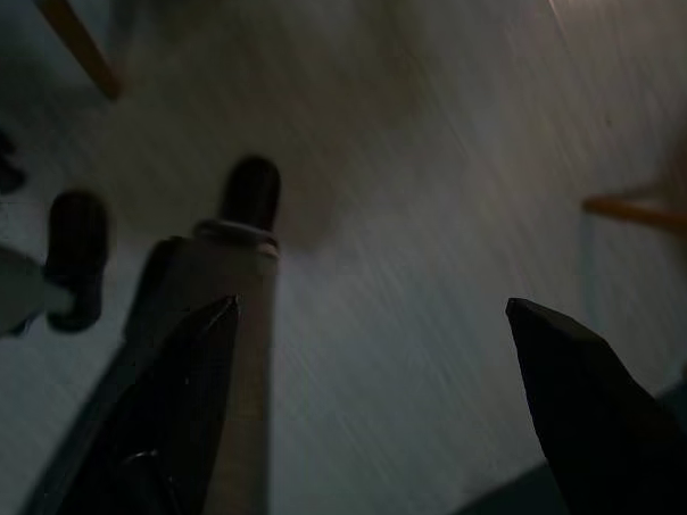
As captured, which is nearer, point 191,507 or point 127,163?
point 191,507

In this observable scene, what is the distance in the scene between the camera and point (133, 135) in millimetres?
560

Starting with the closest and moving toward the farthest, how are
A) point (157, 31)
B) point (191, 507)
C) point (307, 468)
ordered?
point (191, 507), point (157, 31), point (307, 468)

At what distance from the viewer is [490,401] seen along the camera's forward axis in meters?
0.706

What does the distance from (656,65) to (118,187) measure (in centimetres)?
71.9

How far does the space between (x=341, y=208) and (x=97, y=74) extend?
13.20 inches

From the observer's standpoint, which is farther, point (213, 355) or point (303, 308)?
point (303, 308)

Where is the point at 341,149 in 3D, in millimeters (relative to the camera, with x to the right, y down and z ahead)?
(-2, -139, 593)

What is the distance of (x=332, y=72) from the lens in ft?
1.871

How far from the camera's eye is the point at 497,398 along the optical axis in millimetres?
704

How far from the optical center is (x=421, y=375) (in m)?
0.682

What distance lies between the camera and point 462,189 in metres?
0.622

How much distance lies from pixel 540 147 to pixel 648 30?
20.2cm

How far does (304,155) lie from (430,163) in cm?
16.6

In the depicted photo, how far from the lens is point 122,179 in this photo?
57.0cm

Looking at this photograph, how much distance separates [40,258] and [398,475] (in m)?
0.602

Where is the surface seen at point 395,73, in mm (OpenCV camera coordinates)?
(65, -232, 578)

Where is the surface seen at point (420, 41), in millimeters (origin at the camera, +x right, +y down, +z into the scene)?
(96, -271, 574)

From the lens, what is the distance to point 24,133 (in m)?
0.547

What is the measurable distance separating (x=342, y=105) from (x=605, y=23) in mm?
358

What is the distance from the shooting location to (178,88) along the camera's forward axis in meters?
0.555

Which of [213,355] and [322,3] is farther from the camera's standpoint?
[322,3]

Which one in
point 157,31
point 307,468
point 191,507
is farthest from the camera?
point 307,468
